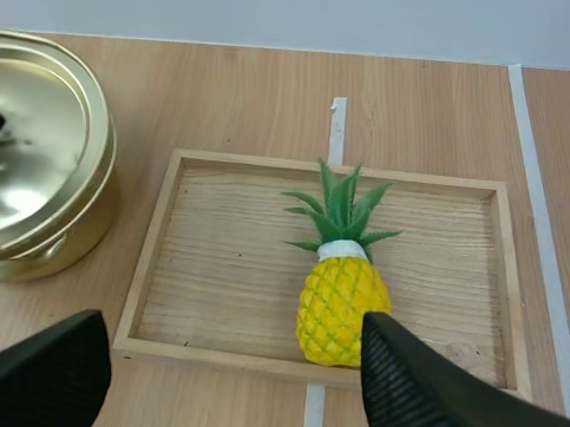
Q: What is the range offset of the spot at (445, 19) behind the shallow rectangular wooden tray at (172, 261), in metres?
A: roughly 0.061 metres
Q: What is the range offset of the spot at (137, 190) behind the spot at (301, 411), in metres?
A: roughly 0.082 metres
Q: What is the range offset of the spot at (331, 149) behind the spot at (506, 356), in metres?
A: roughly 0.098 metres
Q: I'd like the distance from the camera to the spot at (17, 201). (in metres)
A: roughly 0.288 metres
